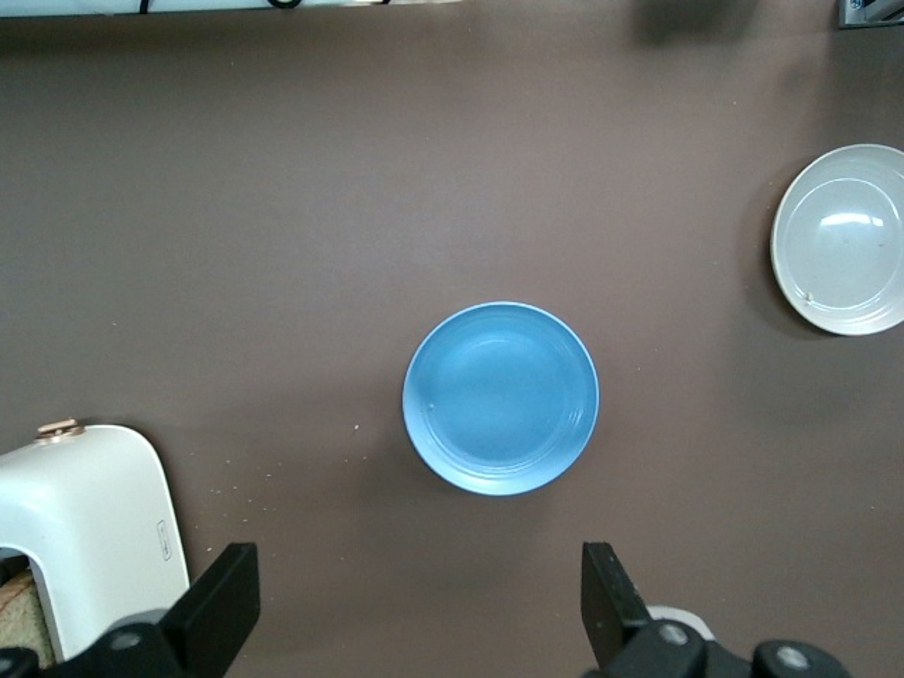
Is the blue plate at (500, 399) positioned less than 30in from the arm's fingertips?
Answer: Yes.
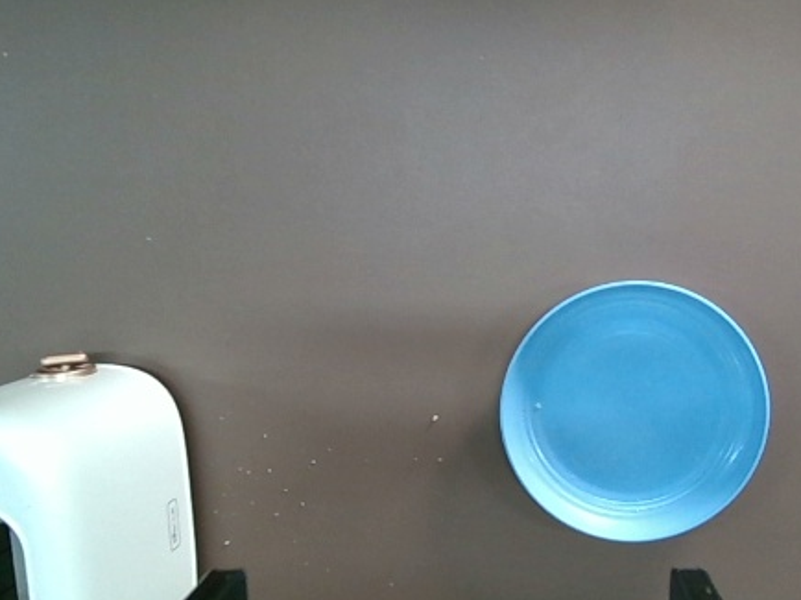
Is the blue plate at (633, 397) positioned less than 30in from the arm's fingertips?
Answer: Yes.
